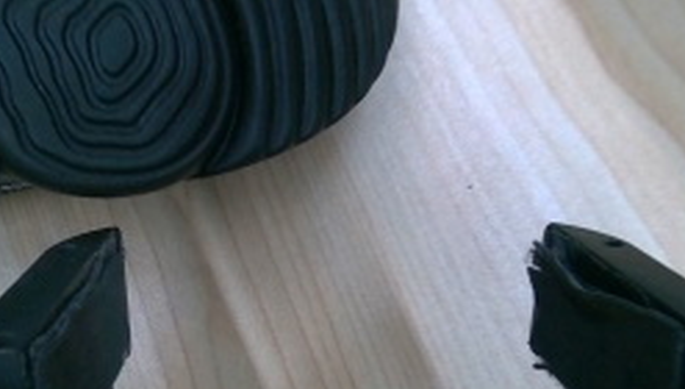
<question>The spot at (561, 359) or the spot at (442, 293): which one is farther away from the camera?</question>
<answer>The spot at (442, 293)</answer>
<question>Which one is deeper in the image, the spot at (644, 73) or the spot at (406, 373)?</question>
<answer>The spot at (644, 73)</answer>
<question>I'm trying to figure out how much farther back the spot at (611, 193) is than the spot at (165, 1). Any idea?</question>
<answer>5.0 centimetres</answer>
